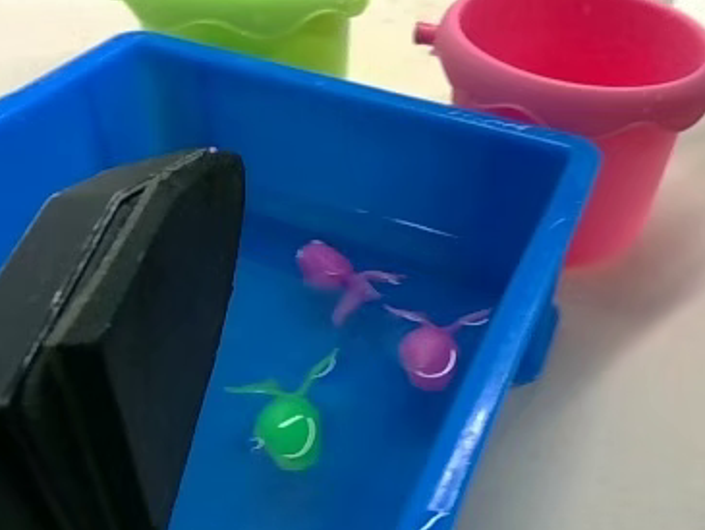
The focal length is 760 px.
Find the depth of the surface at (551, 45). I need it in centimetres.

roughly 33.6 cm

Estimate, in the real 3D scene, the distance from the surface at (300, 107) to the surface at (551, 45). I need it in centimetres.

roughly 13.1 cm

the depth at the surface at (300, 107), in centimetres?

roughly 28.0 cm

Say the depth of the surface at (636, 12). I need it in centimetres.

roughly 31.6 cm

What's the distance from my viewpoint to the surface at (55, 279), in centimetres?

roughly 6.5 cm

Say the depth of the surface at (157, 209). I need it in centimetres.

roughly 7.2 cm

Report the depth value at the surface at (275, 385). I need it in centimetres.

roughly 25.1 cm

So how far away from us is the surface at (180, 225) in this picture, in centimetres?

roughly 7.6 cm

